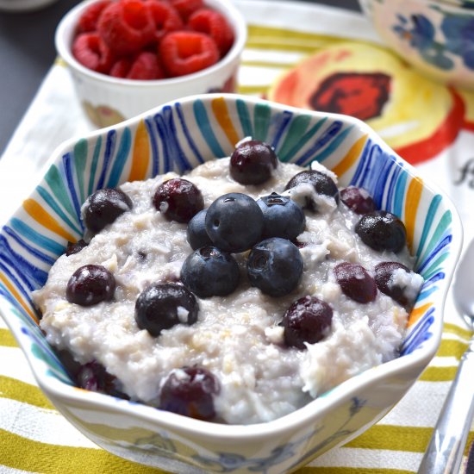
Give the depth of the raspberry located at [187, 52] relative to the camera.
39.6 centimeters from the camera.
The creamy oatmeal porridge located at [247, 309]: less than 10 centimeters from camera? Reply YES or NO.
NO
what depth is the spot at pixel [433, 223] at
Around 27.9 centimeters.
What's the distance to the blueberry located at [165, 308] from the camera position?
The camera is 25.4 centimeters from the blueberry located at [165, 308].
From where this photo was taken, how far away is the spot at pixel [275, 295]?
About 26.1 centimeters from the camera.
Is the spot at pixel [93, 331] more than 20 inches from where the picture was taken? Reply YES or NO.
NO
